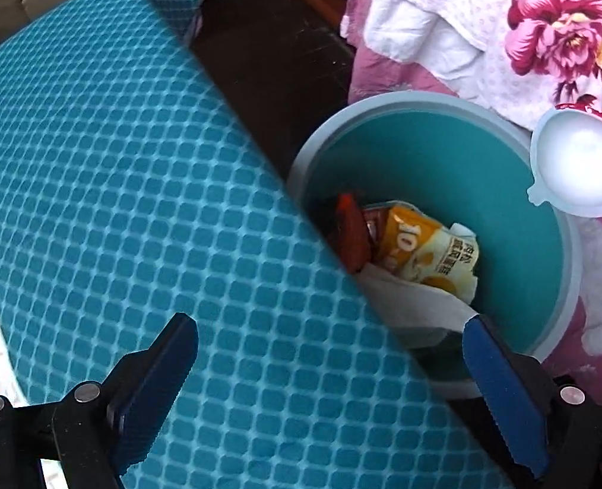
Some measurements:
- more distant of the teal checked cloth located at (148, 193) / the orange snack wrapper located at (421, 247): orange snack wrapper
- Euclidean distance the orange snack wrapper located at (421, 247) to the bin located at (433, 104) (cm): 12.3
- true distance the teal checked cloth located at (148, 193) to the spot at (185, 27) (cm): 30.1
